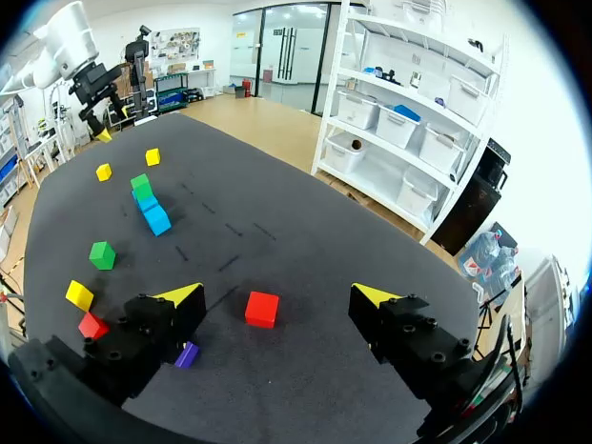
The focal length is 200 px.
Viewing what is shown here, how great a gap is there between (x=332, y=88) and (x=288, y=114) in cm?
176.9

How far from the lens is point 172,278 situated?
217mm

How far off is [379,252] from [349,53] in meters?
2.61

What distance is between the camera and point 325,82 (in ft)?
8.49

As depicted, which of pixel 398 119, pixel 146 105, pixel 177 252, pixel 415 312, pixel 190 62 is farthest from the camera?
pixel 190 62

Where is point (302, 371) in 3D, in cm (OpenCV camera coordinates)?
(1.0, 16.0, 17.2)

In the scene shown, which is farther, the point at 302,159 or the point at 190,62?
the point at 190,62

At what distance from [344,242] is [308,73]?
3336mm

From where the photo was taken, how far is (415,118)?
1.09 meters

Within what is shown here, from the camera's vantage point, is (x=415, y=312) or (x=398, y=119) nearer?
(x=415, y=312)

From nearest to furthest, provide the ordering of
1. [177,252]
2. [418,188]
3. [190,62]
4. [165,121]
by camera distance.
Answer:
[177,252] < [165,121] < [418,188] < [190,62]

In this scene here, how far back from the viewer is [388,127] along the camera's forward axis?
3.608ft

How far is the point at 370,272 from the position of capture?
0.899ft

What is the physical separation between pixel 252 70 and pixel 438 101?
11.239 feet

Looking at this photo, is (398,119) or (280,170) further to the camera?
(398,119)

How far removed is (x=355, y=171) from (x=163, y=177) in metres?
1.45

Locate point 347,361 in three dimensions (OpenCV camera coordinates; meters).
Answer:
(0.061, 0.159, 0.184)

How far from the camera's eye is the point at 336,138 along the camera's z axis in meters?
1.48

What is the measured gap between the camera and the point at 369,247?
0.31m

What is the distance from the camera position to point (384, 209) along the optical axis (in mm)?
1542

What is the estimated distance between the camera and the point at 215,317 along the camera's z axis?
198 mm

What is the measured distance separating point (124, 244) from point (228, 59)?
4.21 meters

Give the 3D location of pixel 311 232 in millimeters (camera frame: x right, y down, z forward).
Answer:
(23, 17, 310)
